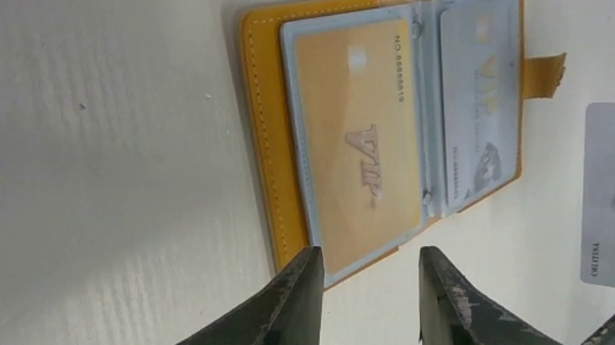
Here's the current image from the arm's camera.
Query: To correct an aim that landed on the gold card at (355, 73) when the grey VIP card at (481, 18) was the target, which way in the image should it move, left or right?
Result: right
Query: In the camera image, which one lacks the other on its left side: the gold card at (355, 73) or the grey VIP card at (481, 18)?
Result: the gold card
Query: Suppose the picture is drawn on a screen starting at its bottom row. Which shows up first, the gold card at (355, 73) or the grey VIP card at (481, 18)?
Result: the gold card
